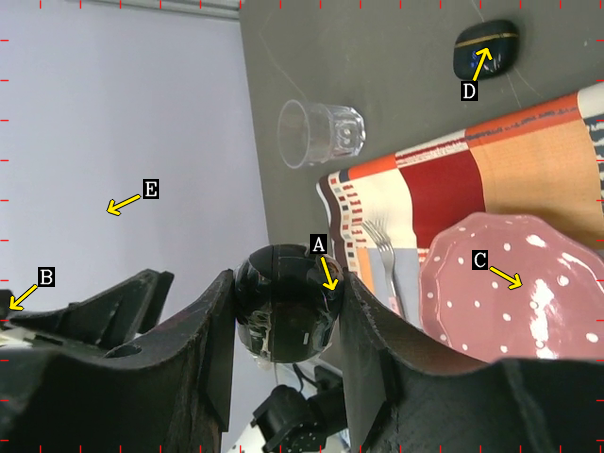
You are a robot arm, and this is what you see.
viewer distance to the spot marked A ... 124 mm.
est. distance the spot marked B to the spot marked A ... 391 mm.
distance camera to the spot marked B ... 367 mm.
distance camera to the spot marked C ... 311 mm.
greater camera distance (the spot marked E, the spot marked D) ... The spot marked E.
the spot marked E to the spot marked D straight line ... 667 mm.
